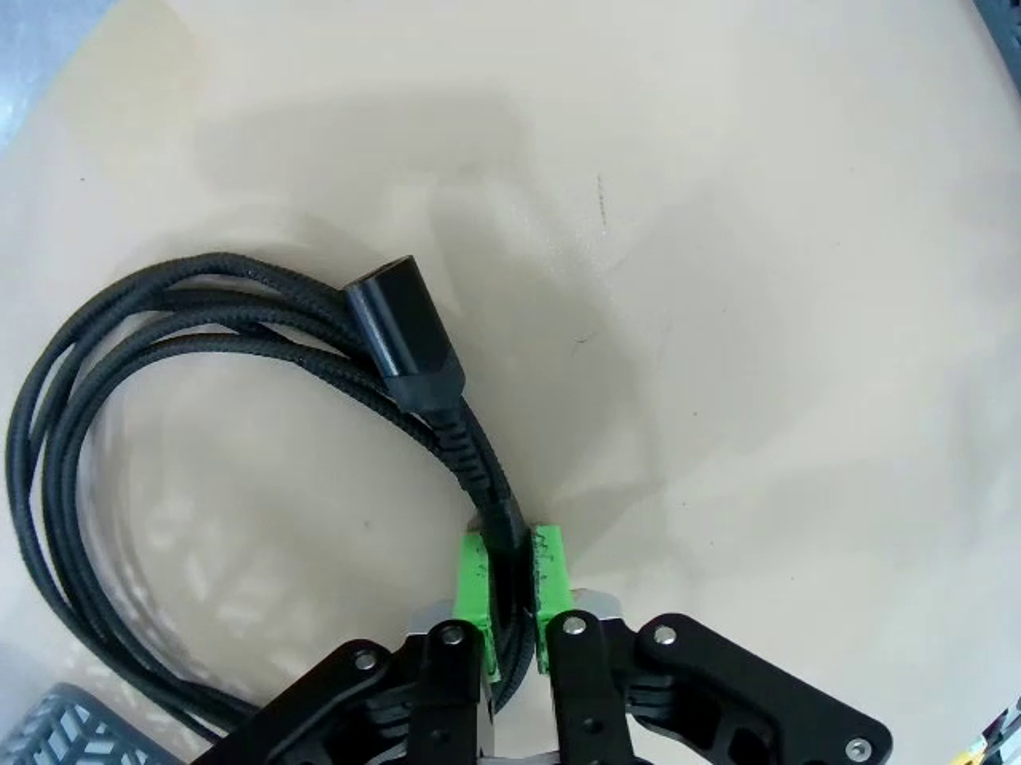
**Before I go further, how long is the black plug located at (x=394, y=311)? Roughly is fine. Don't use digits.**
three centimetres

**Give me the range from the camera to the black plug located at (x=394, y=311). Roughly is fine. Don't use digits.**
eleven centimetres

